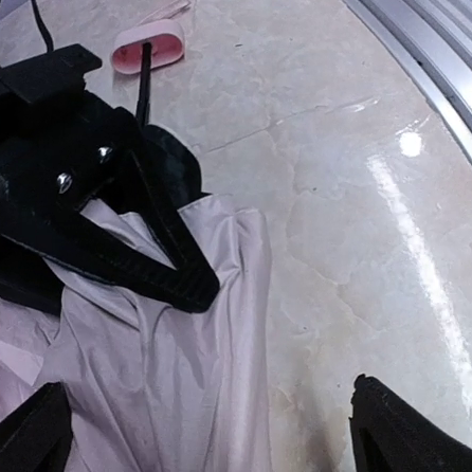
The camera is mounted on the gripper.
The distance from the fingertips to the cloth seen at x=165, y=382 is 0.8 inches.
